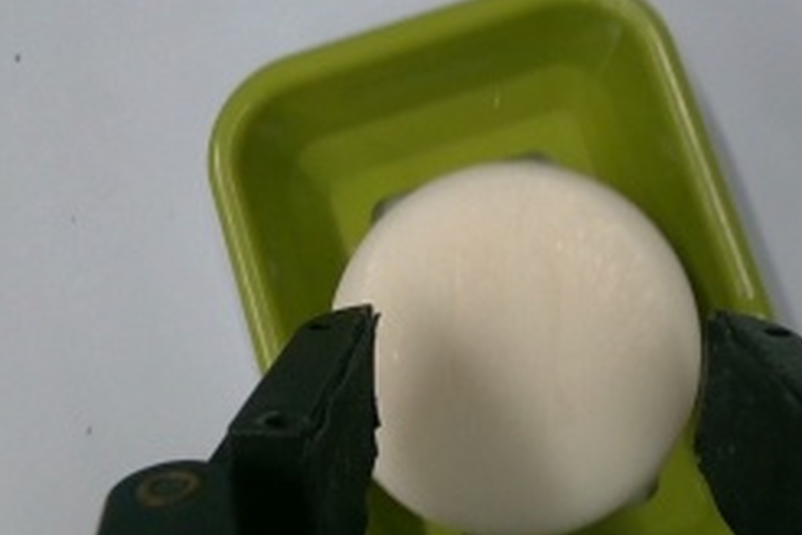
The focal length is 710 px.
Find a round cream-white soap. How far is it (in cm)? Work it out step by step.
Position in the image: (519, 347)
Edges: (482, 164), (567, 533)
Size in pixels = √((567 - 482)² + (533 - 164)²) = 379 px
Actual size ≈ 6.3 cm
Distance = focal length × actual size / size in pixels = 710 × 6.3 / 379 = 11.8 cm
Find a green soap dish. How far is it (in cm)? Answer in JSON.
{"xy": [268, 125], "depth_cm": 14.0}
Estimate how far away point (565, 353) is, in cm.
11.7
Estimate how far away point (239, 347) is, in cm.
16.8
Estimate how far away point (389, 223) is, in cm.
12.1
